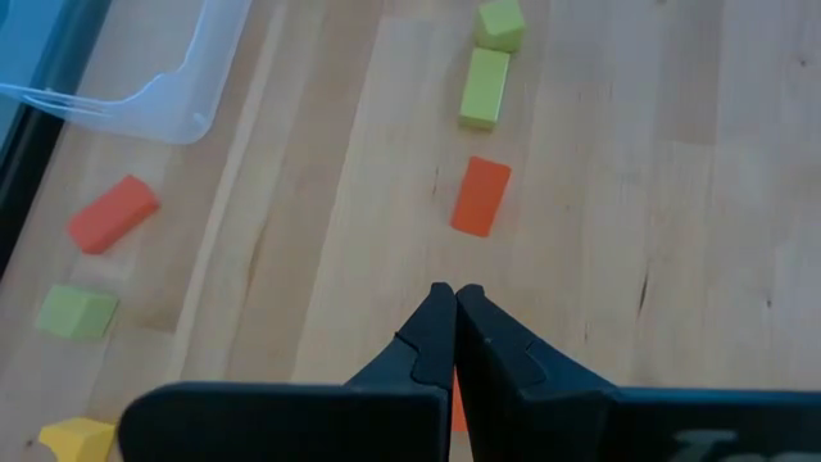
**Question:** From the camera's view, which way would the green bar have to be slid to move it away from the gripper, left or right?
**Answer:** right

**Question:** If a tag for the gripper must sit beside it facing away from the green bar, should it go on the gripper's right or left side?
**Answer:** left

